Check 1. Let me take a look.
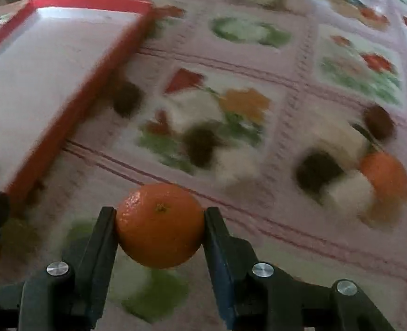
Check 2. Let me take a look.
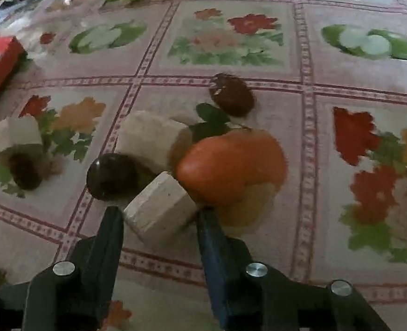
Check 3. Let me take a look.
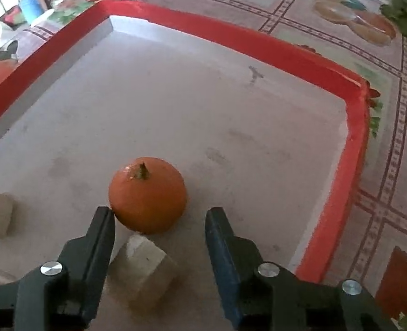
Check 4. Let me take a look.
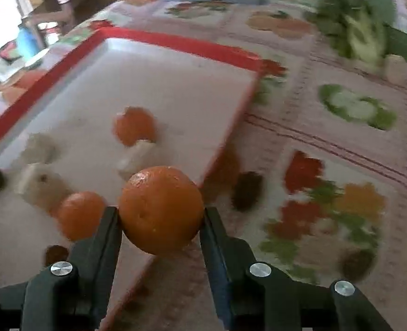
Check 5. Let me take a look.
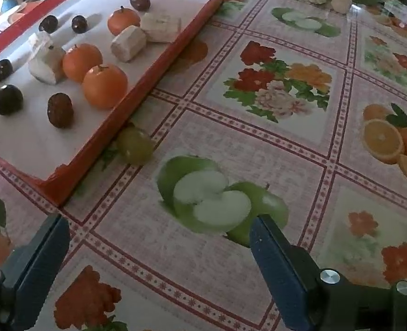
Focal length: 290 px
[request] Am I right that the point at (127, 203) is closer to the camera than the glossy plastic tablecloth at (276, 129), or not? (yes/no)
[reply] Yes
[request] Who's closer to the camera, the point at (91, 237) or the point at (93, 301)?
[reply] point at (93, 301)
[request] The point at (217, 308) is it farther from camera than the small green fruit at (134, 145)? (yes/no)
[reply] No
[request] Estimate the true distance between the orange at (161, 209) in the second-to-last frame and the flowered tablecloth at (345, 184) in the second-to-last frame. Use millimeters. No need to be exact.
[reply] 158
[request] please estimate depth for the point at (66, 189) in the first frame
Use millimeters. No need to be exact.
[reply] 184
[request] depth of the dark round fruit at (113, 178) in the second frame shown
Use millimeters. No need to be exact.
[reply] 140
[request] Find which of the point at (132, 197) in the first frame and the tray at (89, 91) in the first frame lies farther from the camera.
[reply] tray at (89, 91) in the first frame
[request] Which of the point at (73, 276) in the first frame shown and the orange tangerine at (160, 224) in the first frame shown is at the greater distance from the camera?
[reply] orange tangerine at (160, 224) in the first frame shown
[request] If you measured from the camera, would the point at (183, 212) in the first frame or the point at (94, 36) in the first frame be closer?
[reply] point at (183, 212) in the first frame
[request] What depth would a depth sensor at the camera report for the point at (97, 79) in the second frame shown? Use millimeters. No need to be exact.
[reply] 211
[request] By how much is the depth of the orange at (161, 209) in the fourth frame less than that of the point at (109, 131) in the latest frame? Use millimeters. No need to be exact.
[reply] 73
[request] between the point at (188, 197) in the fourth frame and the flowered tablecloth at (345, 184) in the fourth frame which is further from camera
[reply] flowered tablecloth at (345, 184) in the fourth frame
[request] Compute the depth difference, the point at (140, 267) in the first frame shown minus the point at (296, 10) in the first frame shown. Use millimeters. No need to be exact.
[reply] -124
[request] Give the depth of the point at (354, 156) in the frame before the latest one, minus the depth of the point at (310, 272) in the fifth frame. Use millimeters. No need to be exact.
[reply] 132
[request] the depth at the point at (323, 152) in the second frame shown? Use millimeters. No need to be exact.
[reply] 152
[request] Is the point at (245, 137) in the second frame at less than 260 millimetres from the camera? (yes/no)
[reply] Yes
